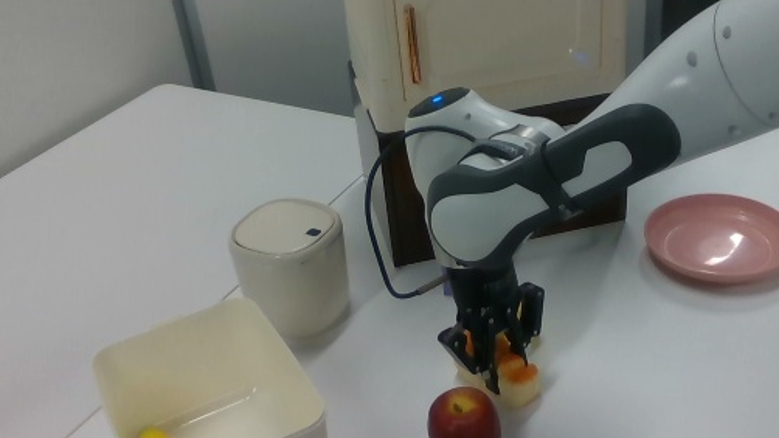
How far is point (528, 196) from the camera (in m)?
0.798
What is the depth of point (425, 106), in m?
0.933
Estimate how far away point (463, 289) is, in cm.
101.4
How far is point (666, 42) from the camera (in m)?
0.754
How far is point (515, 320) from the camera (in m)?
1.062
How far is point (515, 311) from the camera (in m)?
1.055
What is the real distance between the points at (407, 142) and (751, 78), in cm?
36.8
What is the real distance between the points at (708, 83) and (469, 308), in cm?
40.6
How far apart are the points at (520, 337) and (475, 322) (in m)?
0.071
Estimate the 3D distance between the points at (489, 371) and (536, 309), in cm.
8.8
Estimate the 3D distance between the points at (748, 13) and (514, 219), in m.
0.253
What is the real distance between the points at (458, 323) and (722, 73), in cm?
44.7
